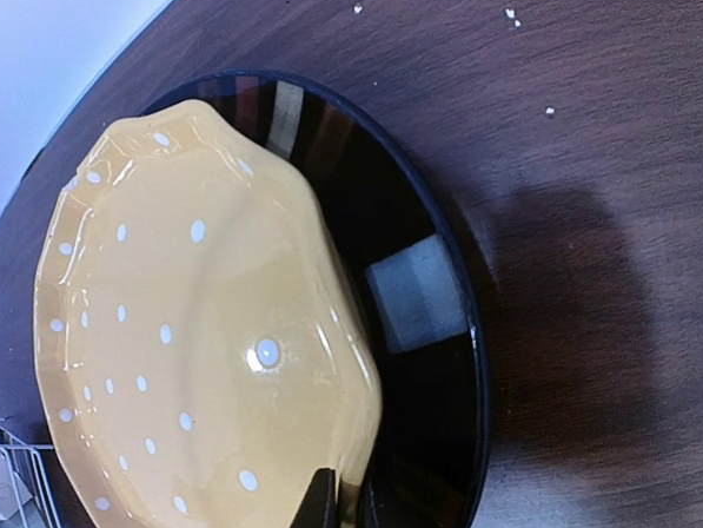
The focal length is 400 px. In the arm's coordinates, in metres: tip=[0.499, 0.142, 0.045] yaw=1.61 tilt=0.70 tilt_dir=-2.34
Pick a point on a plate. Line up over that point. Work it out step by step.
Plate: pixel (392, 233)
Spot straight below the gripper: (400, 447)
Gap right in the picture: about 0.011 m
Gap up in the picture: about 0.064 m
Picture right, in the arm's axes = (cos(yaw), sin(yaw)) = (cos(1.61), sin(1.61)) = (-0.039, 0.999)
Picture up, in the arm's axes = (-sin(yaw), cos(yaw)) = (-0.999, -0.039)
Move = gap right * picture right + gap up * picture up = 0.011 * (-0.039, 0.999) + 0.064 * (-0.999, -0.039) = (-0.064, 0.008) m
Goal = tip + move = (0.499, 0.142) + (-0.064, 0.008) = (0.435, 0.150) m
Length of the move = sqrt((-0.064)^2 + 0.008^2) = 0.064 m
Lined up already (within 0.02 m)? 0.064 >= 0.02, so no
